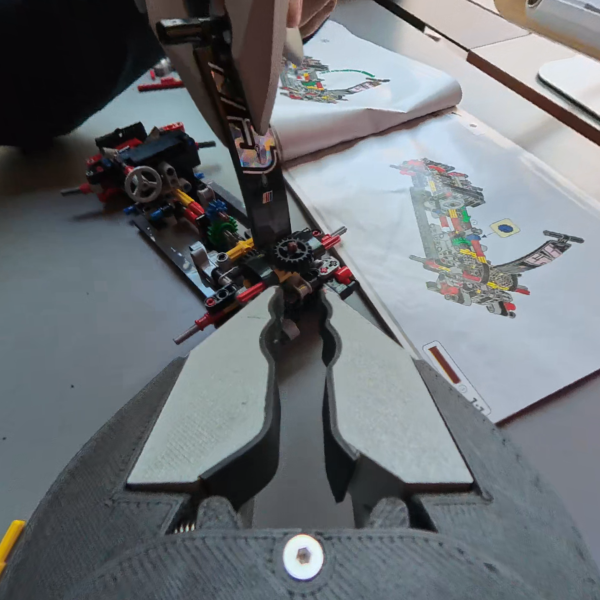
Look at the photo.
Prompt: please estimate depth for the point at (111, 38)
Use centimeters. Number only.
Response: 25.6

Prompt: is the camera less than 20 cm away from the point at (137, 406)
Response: Yes

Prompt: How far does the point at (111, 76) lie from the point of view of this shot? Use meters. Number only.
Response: 0.278

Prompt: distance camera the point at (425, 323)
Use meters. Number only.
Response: 0.199

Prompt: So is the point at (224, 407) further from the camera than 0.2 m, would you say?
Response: No

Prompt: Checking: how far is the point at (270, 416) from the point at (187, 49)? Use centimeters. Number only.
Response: 15.0

